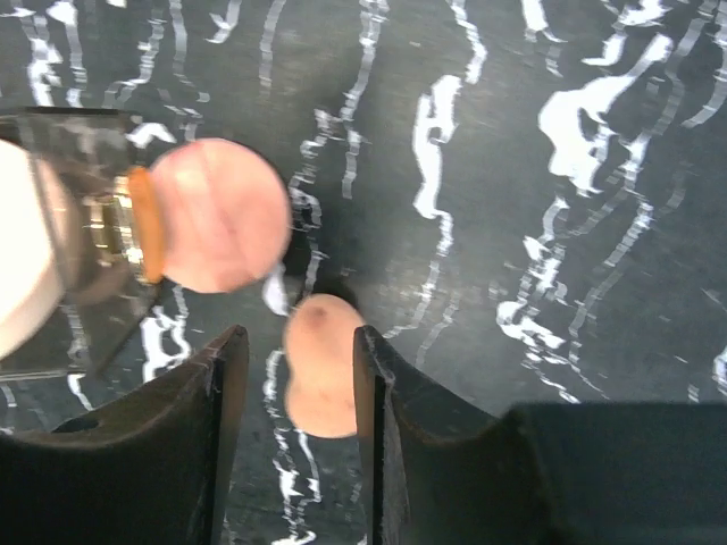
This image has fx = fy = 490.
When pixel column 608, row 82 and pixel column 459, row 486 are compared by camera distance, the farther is pixel column 608, row 82.
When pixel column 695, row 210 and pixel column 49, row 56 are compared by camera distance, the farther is pixel column 695, row 210.
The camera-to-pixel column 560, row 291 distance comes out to 210 millimeters.
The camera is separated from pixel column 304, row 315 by 185 millimeters.
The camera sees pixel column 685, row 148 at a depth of 194 millimeters.
